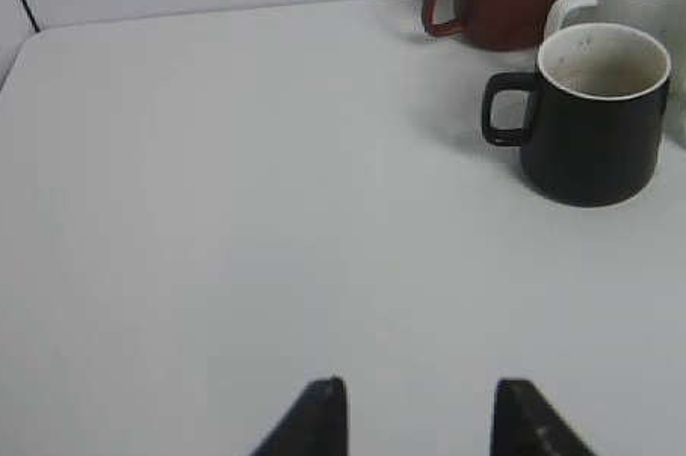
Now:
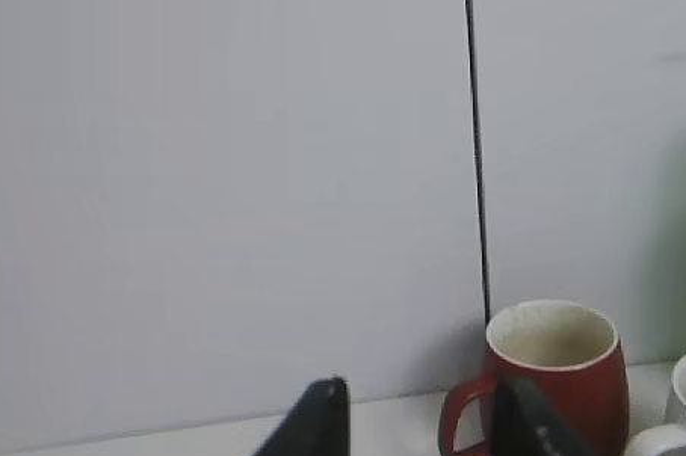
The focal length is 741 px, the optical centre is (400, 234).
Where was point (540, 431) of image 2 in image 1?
on the gripper
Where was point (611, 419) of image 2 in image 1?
out of view
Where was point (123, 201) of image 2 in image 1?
out of view
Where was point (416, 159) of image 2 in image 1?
out of view
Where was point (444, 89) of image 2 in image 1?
out of view
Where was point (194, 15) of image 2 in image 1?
out of view
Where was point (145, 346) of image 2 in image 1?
out of view
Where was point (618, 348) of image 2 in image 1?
out of view
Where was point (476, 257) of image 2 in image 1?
out of view
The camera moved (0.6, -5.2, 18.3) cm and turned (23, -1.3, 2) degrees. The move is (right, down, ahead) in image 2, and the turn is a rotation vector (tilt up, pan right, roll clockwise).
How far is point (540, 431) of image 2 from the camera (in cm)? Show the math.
Same point in image 1: it moves with the camera, so can't triangulate
Depth by eye ~ 9.7 cm
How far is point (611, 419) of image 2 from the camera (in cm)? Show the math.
Same point in image 1: out of view, so can't triangulate
Depth by eye ~ 43.3 cm
